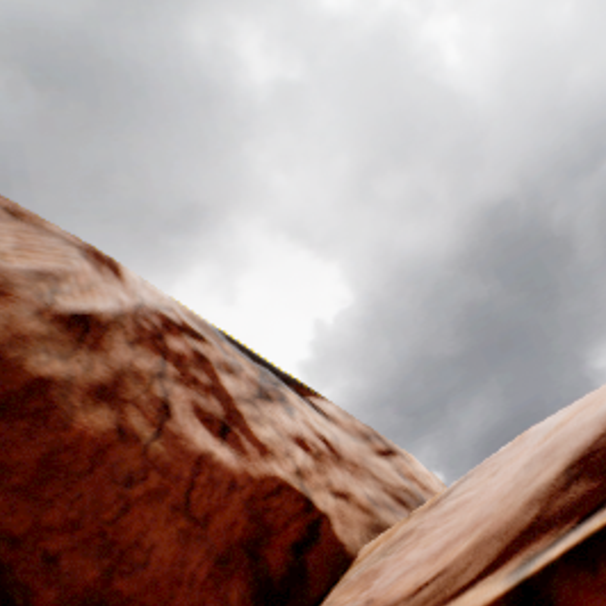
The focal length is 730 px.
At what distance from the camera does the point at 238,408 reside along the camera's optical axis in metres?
8.24

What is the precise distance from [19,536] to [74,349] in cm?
192

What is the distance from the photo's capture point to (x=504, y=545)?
14.4ft

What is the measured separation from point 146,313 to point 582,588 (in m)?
6.05

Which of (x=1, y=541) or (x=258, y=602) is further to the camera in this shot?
(x=258, y=602)

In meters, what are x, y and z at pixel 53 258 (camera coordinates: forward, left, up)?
(7.95, 2.34, 0.33)

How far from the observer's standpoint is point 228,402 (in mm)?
8226

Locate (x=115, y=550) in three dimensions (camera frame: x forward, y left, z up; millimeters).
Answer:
(6120, 1509, -2066)

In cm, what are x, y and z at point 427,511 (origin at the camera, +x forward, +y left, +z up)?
(680, -120, -204)

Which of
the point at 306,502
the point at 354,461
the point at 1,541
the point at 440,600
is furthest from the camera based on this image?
the point at 354,461

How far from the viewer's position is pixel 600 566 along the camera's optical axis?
309 cm

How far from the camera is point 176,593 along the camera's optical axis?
6.12 metres

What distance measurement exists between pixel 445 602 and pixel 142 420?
3.70 meters

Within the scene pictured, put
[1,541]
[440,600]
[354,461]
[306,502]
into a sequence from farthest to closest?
[354,461], [306,502], [1,541], [440,600]

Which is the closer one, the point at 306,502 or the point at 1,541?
the point at 1,541

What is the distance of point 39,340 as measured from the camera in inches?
273

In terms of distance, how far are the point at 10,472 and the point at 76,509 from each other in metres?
0.57

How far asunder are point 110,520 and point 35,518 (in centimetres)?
61

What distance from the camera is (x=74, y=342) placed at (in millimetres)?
7179

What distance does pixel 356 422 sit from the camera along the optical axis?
10102 mm

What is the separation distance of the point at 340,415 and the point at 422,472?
1564 mm

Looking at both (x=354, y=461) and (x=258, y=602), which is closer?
(x=258, y=602)

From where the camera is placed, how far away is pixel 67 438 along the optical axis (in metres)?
6.28
